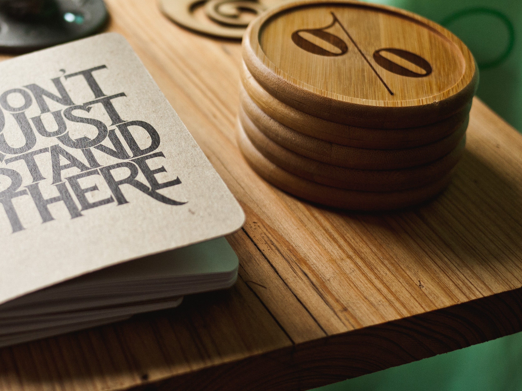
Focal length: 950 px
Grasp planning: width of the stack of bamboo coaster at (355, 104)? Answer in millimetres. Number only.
89

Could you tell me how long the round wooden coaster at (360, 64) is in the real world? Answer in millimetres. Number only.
94

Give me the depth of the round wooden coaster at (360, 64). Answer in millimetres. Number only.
379

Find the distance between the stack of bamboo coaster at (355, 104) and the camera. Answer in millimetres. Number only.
349

